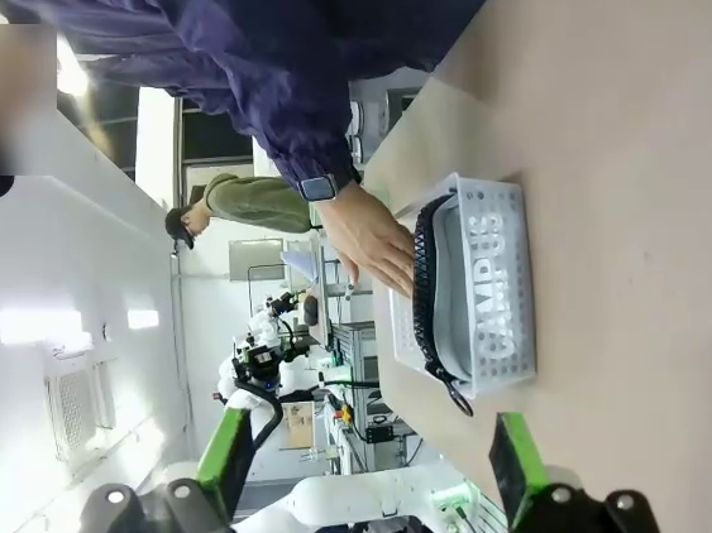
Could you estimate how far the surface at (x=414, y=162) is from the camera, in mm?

About 757 mm.

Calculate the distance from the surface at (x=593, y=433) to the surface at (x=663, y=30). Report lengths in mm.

312 mm

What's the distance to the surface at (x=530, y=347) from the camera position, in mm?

Somewhere near 422 mm.

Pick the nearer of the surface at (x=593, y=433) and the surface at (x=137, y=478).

That's the surface at (x=593, y=433).

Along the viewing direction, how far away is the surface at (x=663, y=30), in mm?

I'd estimate 220 mm.

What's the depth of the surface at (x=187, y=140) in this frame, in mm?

5588 mm, roughly.

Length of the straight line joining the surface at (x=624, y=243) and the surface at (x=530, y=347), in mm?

approx 163 mm

